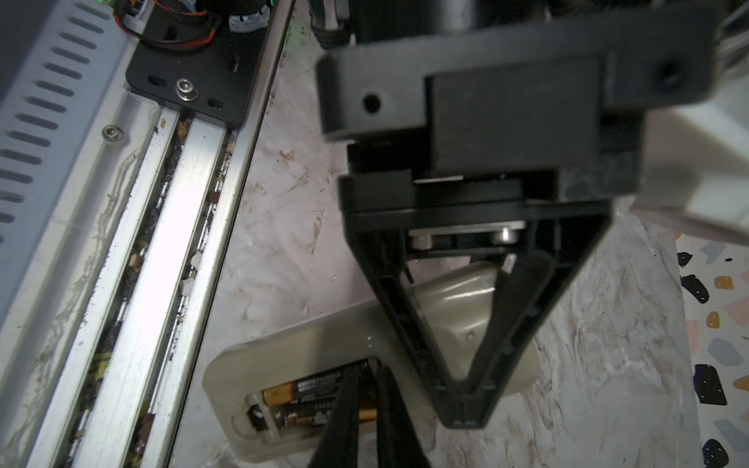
1. which way does the metal rail seen at (x=170, y=243) move in the image to get to the batteries seen at (x=312, y=385), up or down?
down
2. Looking at this shot, are the fingertips on the left side of the batteries seen at (x=312, y=385)?
Nope.
3. In the picture, would the batteries seen at (x=312, y=385) be moved right or left to get to the metal rail seen at (x=170, y=243)?
left
4. Compared to the metal rail seen at (x=170, y=243), which way vertically is the remote control seen at (x=291, y=344) in the image, down or up?
down
5. How does the batteries seen at (x=312, y=385) compare with the metal rail seen at (x=170, y=243) in distance from the camera? Answer farther or closer.
closer
6. gripper close to the remote control seen at (x=291, y=344): should it move right or left to back off?
right
7. To get the remote control seen at (x=291, y=344) over to the metal rail seen at (x=170, y=243), would it have to move closer to the camera or farther from the camera?
farther
